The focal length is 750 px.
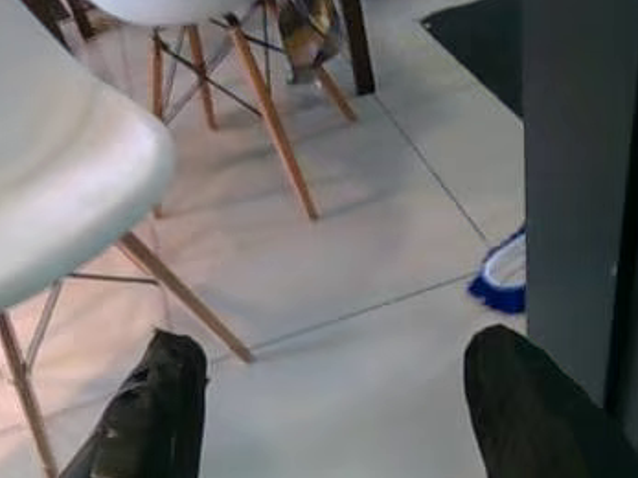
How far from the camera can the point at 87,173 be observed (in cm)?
96.2

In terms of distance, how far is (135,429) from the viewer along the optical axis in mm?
75

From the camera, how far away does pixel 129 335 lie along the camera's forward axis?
1302 mm

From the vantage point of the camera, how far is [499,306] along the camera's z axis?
1.191 m

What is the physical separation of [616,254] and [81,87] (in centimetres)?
80.7

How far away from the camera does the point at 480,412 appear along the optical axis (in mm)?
99

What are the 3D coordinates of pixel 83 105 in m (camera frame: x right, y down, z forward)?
(-0.340, -0.192, 1.077)

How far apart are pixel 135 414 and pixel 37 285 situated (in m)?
0.816

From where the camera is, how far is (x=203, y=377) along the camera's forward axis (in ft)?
0.318

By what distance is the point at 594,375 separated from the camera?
0.679 meters

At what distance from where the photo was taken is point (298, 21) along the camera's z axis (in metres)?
1.330

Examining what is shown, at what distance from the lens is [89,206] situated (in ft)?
2.957

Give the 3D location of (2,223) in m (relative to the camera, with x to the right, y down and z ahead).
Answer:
(-0.395, -0.020, 0.916)

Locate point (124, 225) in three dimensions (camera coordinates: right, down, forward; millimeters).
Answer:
(-233, -16, 888)

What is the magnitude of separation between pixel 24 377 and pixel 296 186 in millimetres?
647

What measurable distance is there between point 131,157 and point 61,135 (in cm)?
15.7
